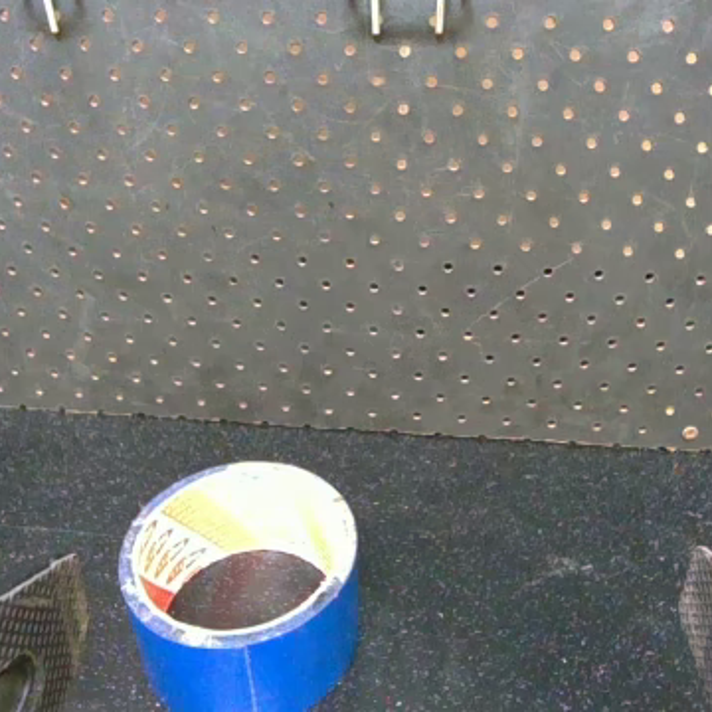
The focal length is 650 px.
Suppose the arm on whichever side of the frame is closer handles the tape roll located at (x=238, y=570). Is that the right-side arm? no
If a pan meant to centre the pegboard located at (x=623, y=224) went the right way but far too far, which edge of the view would the pegboard located at (x=623, y=224) drift toward, right or left? left
Suppose the tape roll located at (x=238, y=570) gets bumped rightward in the photo. Does that move it toward the centre? yes
With pixel columns counted from the left edge, is the centre column minus the pegboard located at (x=623, y=224)'s column positive or negative? negative
